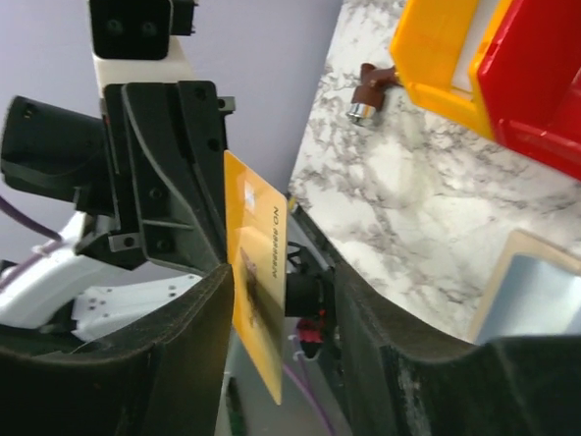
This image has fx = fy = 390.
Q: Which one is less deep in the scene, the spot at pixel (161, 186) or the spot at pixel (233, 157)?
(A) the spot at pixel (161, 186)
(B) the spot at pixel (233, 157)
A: B
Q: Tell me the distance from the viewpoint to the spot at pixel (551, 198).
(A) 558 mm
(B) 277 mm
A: B
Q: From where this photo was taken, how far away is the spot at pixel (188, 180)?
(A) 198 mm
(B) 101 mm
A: A
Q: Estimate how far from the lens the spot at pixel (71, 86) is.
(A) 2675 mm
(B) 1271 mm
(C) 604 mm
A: C
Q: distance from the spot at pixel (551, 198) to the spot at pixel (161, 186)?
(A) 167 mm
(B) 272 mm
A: B
